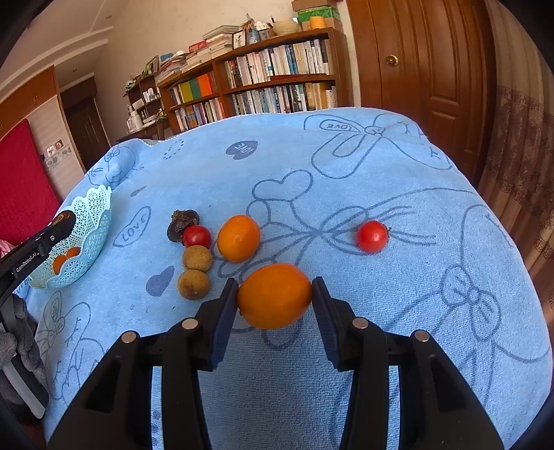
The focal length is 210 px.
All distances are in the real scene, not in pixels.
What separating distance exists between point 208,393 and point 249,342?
1.93 inches

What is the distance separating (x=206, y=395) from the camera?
0.343 feet

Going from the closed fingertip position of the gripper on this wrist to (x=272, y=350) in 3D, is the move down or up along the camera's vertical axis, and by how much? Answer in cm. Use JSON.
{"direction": "down", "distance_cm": 4.5}

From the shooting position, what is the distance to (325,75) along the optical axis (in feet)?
2.83

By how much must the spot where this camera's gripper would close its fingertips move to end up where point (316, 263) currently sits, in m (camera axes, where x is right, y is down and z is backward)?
(0.033, -0.008, -0.043)

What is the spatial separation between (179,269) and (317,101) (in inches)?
45.18

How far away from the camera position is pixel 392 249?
16.6cm

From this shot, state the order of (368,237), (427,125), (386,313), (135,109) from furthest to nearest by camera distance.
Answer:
(135,109)
(427,125)
(368,237)
(386,313)

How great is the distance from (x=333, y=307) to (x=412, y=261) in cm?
11.3

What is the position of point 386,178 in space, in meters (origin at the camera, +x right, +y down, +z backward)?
(0.141, -0.063, -0.239)

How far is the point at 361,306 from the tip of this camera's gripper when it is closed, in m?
0.06

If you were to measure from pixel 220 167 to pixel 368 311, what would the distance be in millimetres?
300

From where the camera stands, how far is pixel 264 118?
1.474 ft

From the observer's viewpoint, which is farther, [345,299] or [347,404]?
[345,299]

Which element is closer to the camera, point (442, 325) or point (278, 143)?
point (442, 325)

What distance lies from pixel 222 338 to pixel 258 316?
0.03m

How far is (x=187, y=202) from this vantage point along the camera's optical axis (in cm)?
27.6

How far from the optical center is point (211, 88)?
1.33 metres

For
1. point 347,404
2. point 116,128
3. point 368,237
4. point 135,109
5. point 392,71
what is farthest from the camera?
point 116,128

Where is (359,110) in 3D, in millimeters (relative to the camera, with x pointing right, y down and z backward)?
(193, -267, -404)

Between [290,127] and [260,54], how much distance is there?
1008mm

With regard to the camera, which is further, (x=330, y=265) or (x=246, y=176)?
(x=246, y=176)

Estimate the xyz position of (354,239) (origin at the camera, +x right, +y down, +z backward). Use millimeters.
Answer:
(71, 10, -184)

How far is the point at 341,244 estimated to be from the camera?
182 millimetres

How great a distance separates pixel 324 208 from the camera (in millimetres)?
220

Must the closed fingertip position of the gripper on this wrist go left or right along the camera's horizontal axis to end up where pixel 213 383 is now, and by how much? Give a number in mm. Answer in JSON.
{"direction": "left", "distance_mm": 43}

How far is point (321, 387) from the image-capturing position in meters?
0.10
